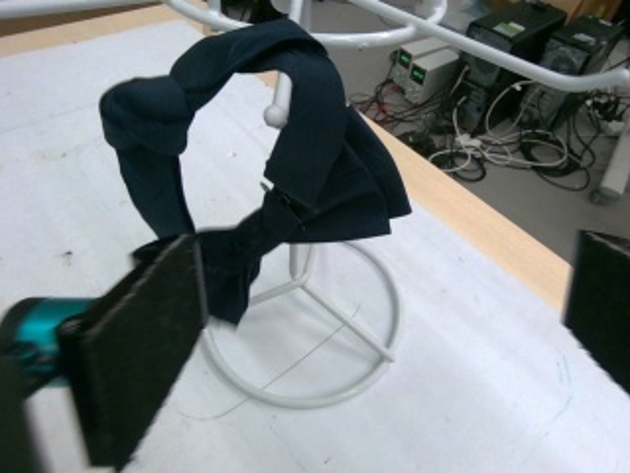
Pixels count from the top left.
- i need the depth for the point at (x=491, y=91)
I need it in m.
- 1.430 meters
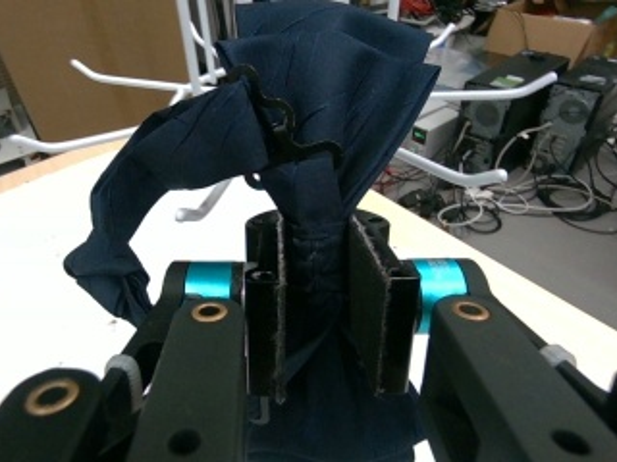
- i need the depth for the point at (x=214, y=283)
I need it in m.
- 0.081 meters
